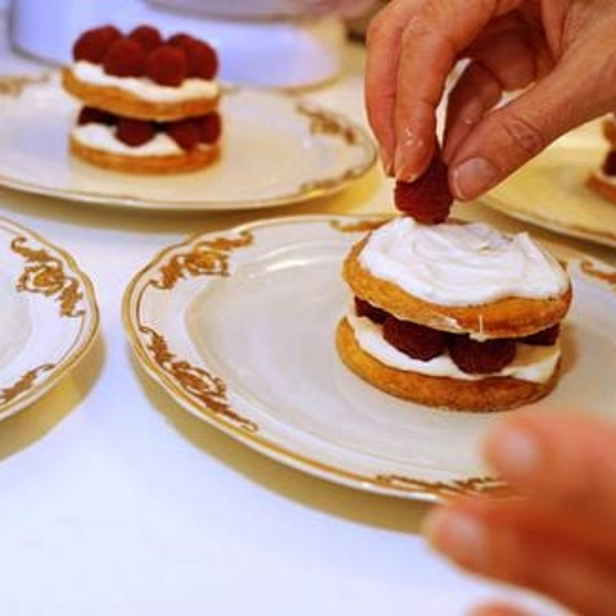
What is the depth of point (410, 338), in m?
0.445
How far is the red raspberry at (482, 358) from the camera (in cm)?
44.3
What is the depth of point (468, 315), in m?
0.447
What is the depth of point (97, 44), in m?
0.631
